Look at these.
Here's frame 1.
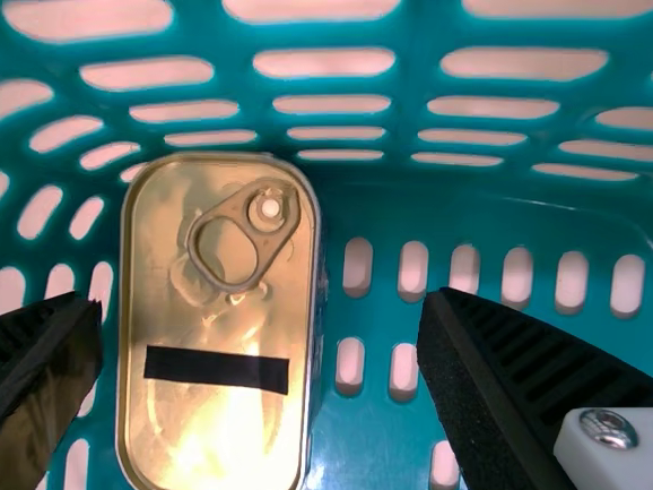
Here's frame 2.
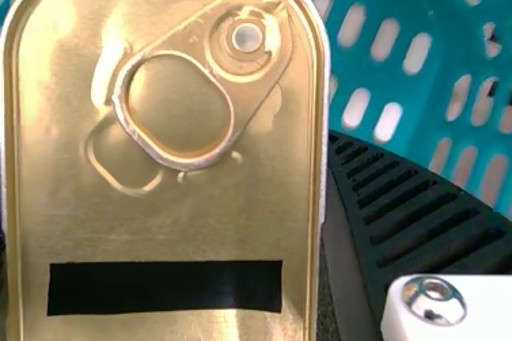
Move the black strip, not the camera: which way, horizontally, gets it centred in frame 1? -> right
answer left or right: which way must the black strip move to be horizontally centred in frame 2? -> right
